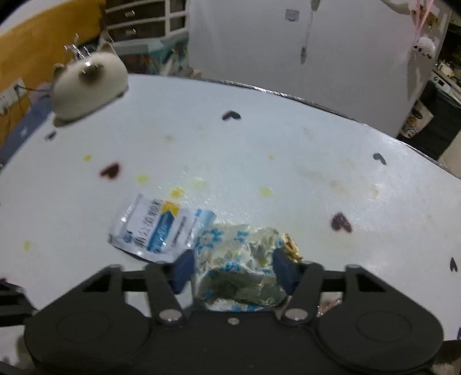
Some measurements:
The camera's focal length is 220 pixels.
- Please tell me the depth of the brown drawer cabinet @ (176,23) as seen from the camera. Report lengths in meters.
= 0.674
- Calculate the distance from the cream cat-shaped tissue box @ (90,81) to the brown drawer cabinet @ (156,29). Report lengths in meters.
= 0.586
